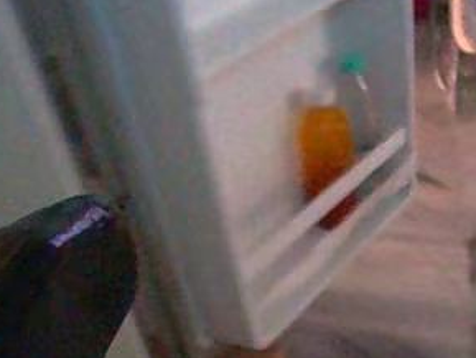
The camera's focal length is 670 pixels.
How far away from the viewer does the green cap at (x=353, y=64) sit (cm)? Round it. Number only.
79
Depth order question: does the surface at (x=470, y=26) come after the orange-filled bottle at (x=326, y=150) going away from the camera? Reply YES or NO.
YES.
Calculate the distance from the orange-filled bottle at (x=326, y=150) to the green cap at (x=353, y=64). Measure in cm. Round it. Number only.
11
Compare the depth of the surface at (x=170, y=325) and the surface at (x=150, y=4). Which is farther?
surface at (x=170, y=325)
